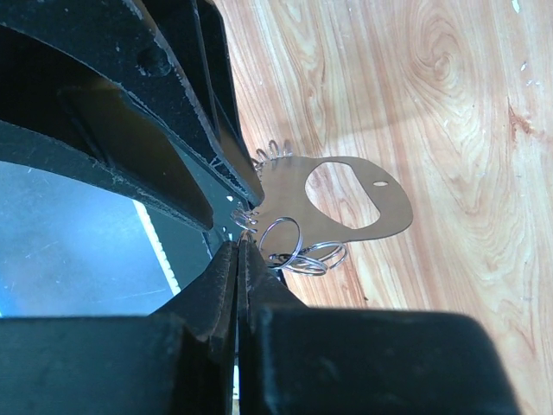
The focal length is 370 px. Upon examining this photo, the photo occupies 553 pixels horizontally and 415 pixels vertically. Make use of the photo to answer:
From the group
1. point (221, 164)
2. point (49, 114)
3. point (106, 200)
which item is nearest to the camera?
point (49, 114)

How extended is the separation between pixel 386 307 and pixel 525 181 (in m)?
0.148

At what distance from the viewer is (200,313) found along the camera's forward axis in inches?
2.96

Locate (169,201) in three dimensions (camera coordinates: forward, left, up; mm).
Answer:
(135, 40, 2)

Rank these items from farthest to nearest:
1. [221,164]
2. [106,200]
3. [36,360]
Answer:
[106,200], [221,164], [36,360]

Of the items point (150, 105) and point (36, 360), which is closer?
point (36, 360)

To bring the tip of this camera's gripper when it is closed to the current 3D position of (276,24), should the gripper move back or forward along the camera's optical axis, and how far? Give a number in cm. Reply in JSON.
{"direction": "forward", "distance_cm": 13.6}

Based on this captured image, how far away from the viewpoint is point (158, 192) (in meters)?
0.131

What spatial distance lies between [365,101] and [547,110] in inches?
4.53

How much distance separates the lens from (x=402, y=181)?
302 millimetres

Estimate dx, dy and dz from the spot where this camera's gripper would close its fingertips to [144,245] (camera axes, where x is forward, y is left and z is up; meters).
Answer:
(0.246, 0.123, -0.024)

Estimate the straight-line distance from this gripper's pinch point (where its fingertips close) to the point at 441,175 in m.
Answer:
0.210

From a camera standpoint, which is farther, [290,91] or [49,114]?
[290,91]

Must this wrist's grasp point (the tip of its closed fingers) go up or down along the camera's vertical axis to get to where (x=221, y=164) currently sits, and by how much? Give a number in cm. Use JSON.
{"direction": "up", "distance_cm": 3.2}

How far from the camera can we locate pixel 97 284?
43.8 cm

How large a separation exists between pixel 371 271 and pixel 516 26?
8.05 inches

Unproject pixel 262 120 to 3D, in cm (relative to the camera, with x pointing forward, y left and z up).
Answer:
(31.4, 1.3, 7.3)

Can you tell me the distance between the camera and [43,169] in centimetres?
10.5

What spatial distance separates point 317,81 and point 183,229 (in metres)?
0.191

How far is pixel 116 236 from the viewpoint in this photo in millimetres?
401

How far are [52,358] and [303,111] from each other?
290mm

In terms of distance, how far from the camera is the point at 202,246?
1.221 ft

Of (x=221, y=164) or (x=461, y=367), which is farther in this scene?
(x=221, y=164)

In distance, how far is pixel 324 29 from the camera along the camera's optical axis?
277mm

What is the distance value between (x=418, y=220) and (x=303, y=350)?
0.979ft

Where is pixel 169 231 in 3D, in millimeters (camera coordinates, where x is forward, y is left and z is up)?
(376, 111, -25)

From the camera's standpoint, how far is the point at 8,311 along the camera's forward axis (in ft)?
1.688
